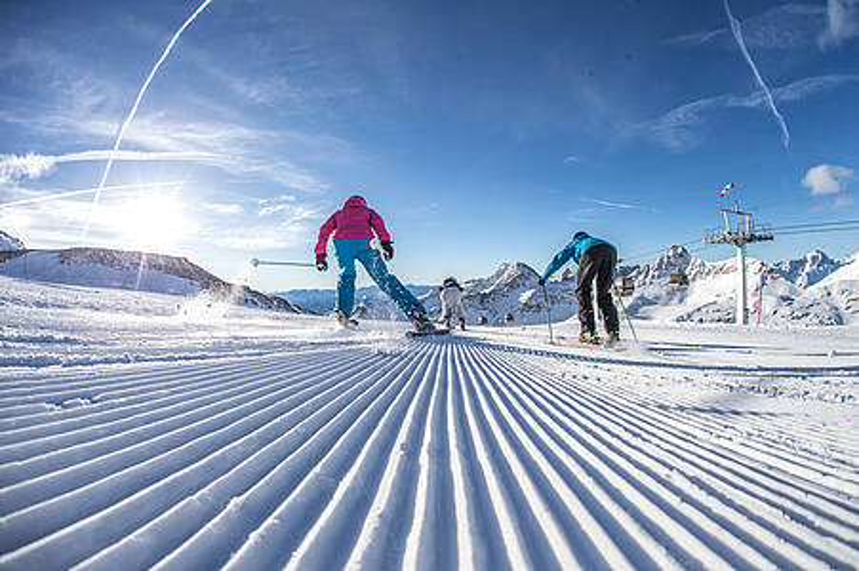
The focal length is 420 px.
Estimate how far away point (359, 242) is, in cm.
479.0
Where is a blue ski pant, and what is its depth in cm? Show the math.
Location: (374, 271)
Edges: (334, 248), (425, 311)
Apparent size = √((425 - 334)² + (311 - 248)²) = 111 px
Actual size ≈ 126.0 cm
Distance = focal length × actual size / apparent size = 420 × 126.0 / 111 = 476.8 cm
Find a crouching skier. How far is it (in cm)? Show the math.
Location: (359, 248)
Edges: (336, 212), (418, 330)
Apparent size = √((418 - 336)² + (330 - 212)²) = 144 px
Actual size ≈ 163.5 cm
Distance = focal length × actual size / apparent size = 420 × 163.5 / 144 = 476.9 cm
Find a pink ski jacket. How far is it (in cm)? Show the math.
Location: (353, 223)
Edges: (320, 233), (379, 216)
Apparent size = √((379 - 320)² + (233 - 216)²) = 61 px
Actual size ≈ 70.4 cm
Distance = focal length × actual size / apparent size = 420 × 70.4 / 61 = 484.7 cm
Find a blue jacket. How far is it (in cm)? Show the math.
Location: (572, 254)
Edges: (543, 273), (599, 238)
Apparent size = √((599 - 543)² + (273 - 238)²) = 66 px
Actual size ≈ 69.5 cm
Distance = focal length × actual size / apparent size = 420 × 69.5 / 66 = 442.3 cm
